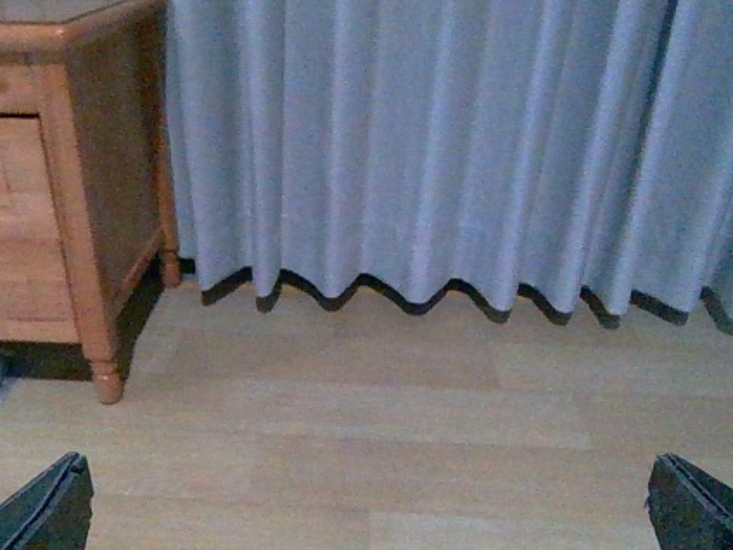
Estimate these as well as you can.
- From the camera, how far is pixel (16, 187)? Roughly is fine. Answer in a sentence.
- Looking through the camera, pixel (16, 187) is about 76 cm away.
- How much farther away does pixel (707, 320) sit than pixel (140, 0)? Roughly is fine. Answer in a sentence.
- From the viewpoint, pixel (707, 320) is farther than pixel (140, 0) by approximately 33 cm.
- What distance is pixel (379, 293) from the camera at? Roughly is fine. Answer in a sentence.
- The distance between the camera and pixel (379, 293) comes out to 124 cm.
- Pixel (140, 0) is how far from pixel (707, 320)? Roughly is fine. Answer in a sentence.
- The vector from pixel (707, 320) to pixel (140, 0) has a length of 101 cm.
- How far from the camera would you say pixel (484, 163) is? Roughly is fine. Answer in a sentence.
- The distance between the camera and pixel (484, 163) comes out to 108 cm.
